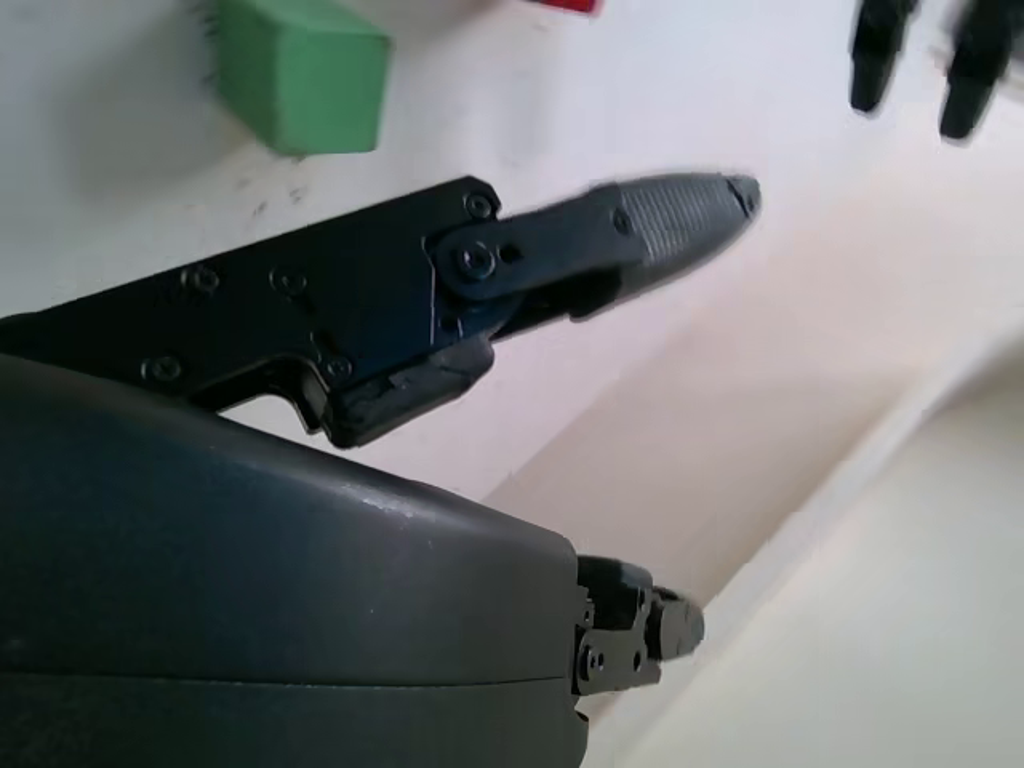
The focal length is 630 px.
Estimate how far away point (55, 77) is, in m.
0.22
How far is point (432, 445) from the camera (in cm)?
56.5
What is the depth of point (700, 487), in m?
0.84
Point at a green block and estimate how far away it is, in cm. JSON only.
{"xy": [300, 63], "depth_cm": 22.5}
